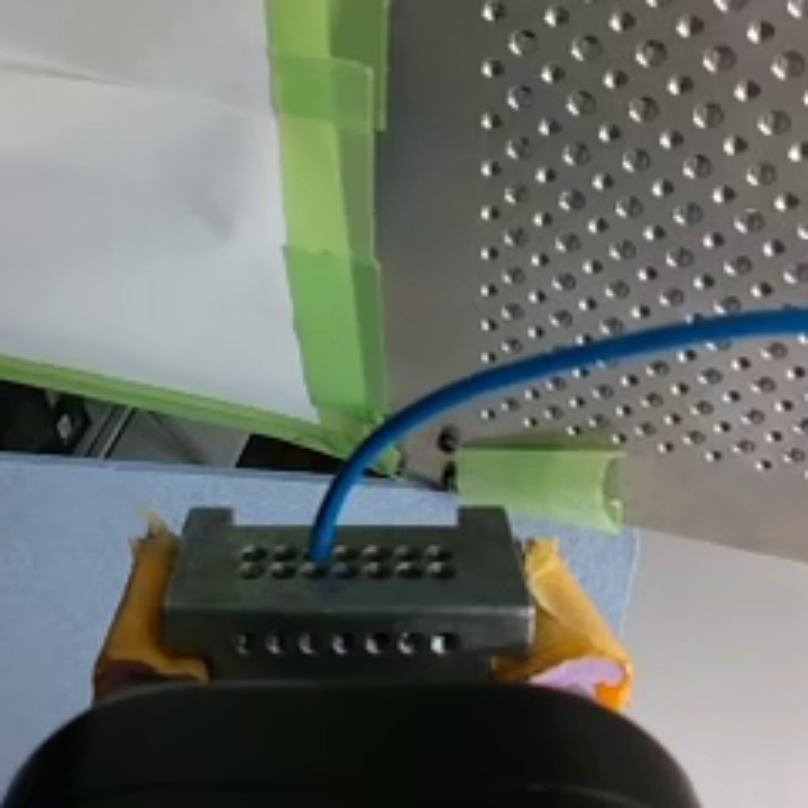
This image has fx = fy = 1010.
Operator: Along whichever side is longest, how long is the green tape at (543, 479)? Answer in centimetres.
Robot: Around 7.4 centimetres, longest side.
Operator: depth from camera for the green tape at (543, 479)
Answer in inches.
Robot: Approximately 18.9 inches.
